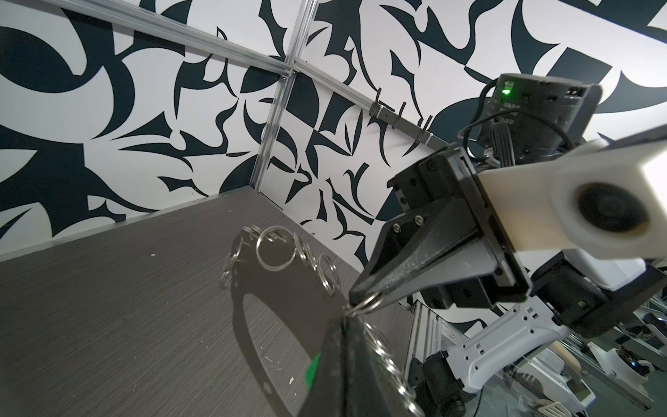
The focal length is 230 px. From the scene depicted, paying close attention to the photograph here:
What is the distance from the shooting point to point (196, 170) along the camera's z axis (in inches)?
26.93

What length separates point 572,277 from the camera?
0.351 meters

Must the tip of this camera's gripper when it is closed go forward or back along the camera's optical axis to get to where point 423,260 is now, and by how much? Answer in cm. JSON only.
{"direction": "forward", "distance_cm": 2.5}

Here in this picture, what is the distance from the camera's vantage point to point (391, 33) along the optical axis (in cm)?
64.1

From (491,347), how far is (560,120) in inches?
15.63

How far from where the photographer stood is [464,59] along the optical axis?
0.588 meters

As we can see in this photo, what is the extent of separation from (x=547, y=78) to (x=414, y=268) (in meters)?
0.155

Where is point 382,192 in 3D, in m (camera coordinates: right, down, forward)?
(0.131, -0.022, 0.748)

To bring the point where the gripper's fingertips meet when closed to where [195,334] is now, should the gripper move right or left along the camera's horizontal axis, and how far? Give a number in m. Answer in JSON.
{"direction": "left", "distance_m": 0.271}

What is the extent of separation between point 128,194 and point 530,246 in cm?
74.5

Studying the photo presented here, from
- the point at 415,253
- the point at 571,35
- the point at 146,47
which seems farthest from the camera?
the point at 571,35

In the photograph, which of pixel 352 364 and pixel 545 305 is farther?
pixel 545 305

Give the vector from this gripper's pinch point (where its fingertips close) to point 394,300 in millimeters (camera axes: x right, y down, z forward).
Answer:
(27, -5, 20)

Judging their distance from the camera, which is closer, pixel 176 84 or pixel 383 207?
pixel 176 84

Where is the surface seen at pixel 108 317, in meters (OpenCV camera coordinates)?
(-0.396, 0.186, 0.395)

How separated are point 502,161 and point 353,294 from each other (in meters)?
0.150

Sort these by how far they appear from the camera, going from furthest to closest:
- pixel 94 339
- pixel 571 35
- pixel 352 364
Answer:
pixel 571 35 > pixel 94 339 > pixel 352 364

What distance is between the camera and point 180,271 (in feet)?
1.676

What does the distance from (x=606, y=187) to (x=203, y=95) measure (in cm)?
71.4

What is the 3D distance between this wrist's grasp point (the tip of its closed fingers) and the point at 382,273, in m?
0.036

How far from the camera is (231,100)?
0.666 metres

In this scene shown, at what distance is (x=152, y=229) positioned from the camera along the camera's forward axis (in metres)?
0.564

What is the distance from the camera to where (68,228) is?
18.99 inches

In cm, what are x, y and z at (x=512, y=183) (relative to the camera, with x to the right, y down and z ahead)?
(9.2, -0.8, 12.7)

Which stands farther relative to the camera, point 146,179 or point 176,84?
point 146,179

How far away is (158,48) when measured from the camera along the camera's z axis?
0.458 m

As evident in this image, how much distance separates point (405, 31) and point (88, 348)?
88.5 cm
